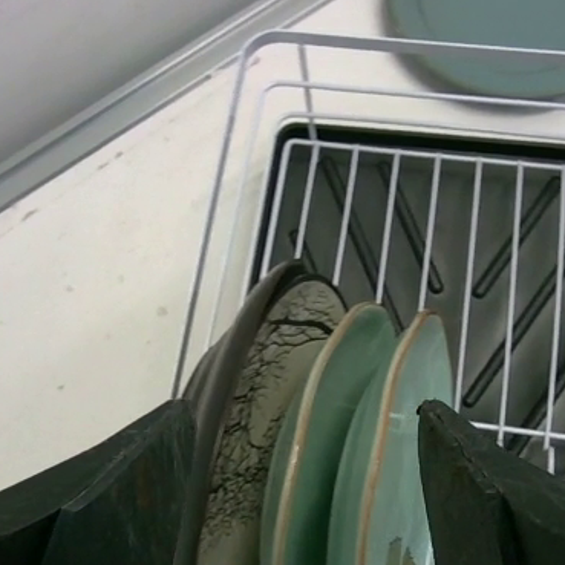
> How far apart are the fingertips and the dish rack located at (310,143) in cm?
33.7
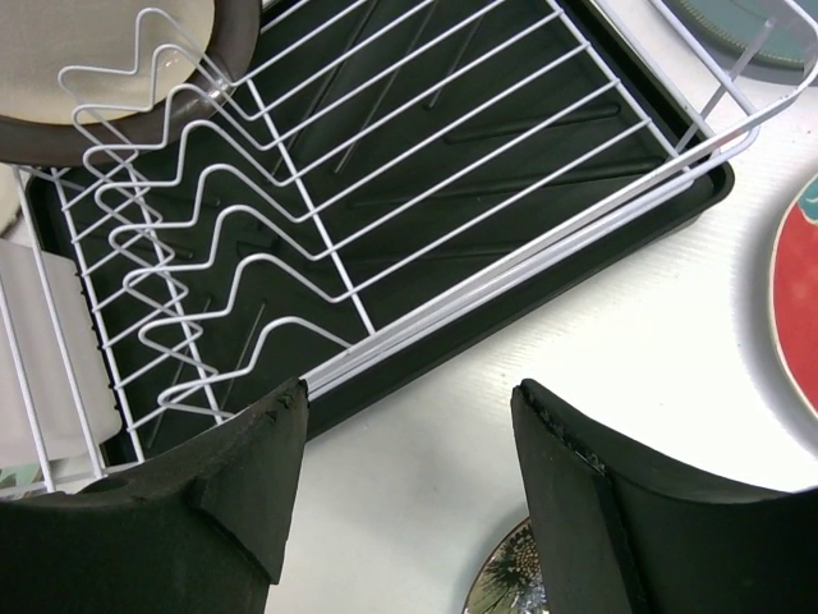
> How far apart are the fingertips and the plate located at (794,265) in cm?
25.0
